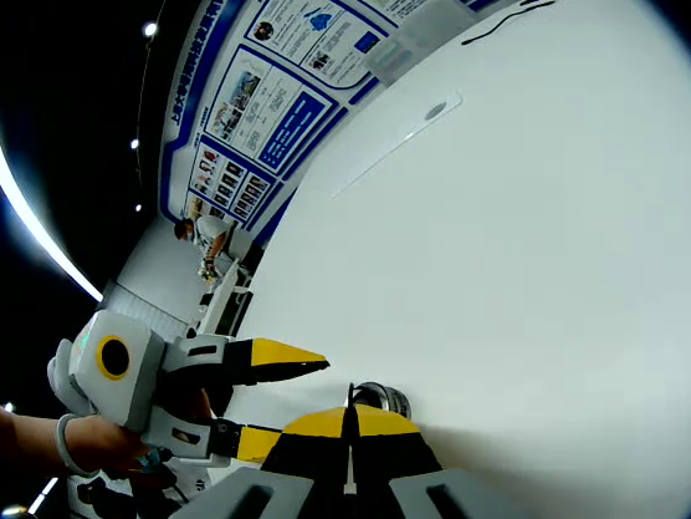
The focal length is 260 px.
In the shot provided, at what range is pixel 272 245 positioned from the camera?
79.5cm

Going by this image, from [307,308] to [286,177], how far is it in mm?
2748

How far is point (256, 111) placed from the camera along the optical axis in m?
2.14

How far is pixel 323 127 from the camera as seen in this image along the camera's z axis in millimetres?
2215

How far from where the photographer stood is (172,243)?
13.001ft

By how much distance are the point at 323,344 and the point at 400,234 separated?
0.13 meters

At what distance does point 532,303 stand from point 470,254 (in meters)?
0.06

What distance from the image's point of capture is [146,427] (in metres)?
0.11

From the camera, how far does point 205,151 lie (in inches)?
104.04

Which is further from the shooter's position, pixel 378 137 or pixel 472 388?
pixel 378 137

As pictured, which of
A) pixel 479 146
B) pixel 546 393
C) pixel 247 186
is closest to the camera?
pixel 546 393

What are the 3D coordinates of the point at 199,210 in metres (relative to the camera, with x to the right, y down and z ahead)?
(-2.285, -0.803, 3.648)

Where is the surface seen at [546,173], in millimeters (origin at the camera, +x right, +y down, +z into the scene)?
(132, -61, 131)

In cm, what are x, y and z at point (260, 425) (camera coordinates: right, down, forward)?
(-10.5, 19.8, 26.2)

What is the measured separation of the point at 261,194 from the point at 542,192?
329.2cm

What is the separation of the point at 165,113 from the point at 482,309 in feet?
11.46

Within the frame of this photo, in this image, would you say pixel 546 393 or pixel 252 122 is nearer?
pixel 546 393

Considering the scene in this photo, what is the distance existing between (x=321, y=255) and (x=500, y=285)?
0.938 feet

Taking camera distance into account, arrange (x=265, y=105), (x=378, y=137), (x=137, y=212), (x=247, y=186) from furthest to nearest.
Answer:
(x=137, y=212)
(x=247, y=186)
(x=265, y=105)
(x=378, y=137)

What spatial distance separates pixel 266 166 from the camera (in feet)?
8.91

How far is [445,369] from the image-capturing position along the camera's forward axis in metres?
0.13

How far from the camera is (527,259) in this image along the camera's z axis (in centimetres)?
12.0
